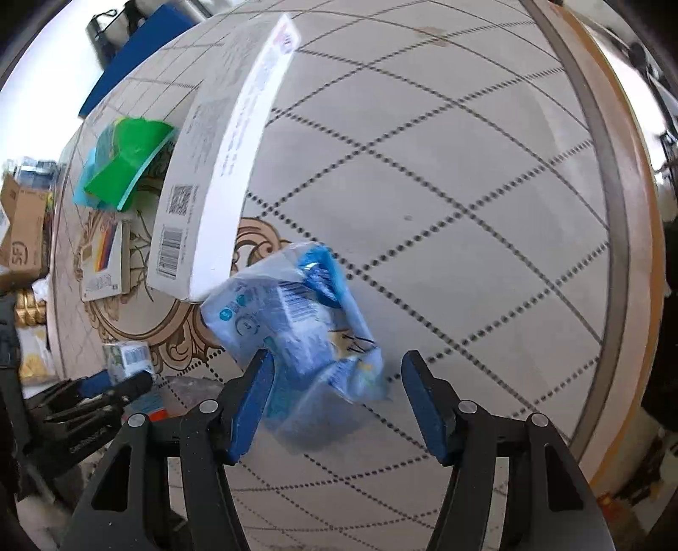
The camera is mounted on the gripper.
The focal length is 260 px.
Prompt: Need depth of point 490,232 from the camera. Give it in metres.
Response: 0.132

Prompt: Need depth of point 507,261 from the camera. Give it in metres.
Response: 0.129

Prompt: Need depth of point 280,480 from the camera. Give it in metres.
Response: 0.175

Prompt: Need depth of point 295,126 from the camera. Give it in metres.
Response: 0.162

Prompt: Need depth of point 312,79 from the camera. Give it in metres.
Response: 0.157

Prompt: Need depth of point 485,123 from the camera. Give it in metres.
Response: 0.127

